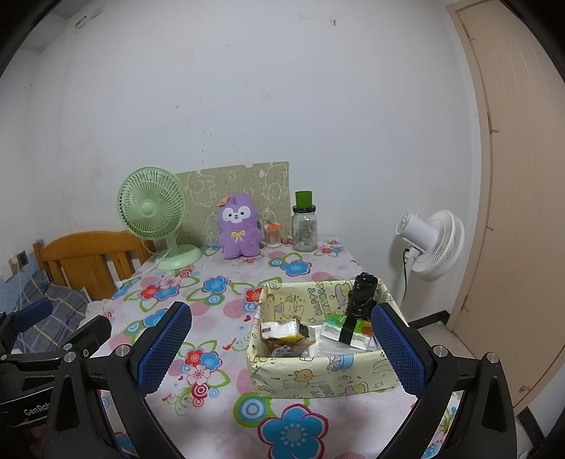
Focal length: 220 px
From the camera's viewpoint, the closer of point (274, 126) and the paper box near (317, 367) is the paper box near (317, 367).
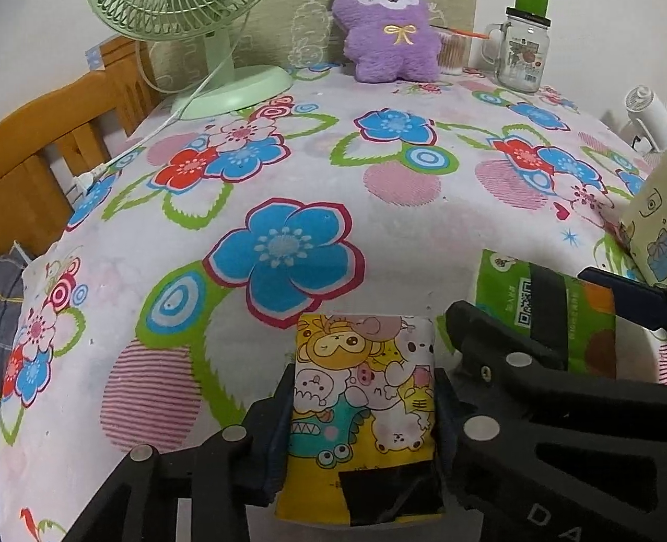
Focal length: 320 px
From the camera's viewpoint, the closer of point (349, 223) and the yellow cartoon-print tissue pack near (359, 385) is the yellow cartoon-print tissue pack near (359, 385).
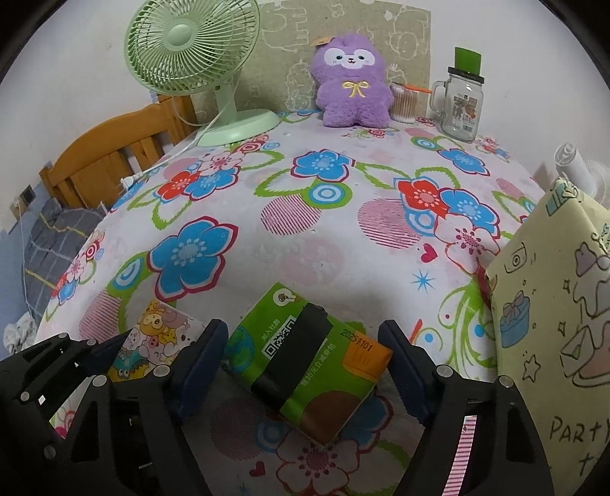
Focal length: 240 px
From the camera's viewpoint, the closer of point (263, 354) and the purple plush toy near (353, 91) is point (263, 354).
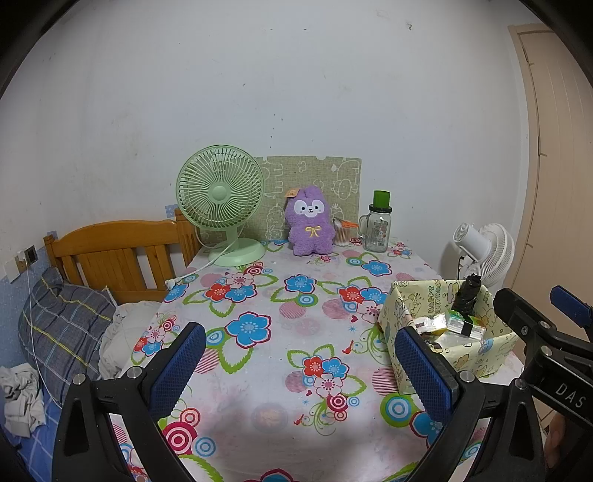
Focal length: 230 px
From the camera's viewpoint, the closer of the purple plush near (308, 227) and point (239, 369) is point (239, 369).
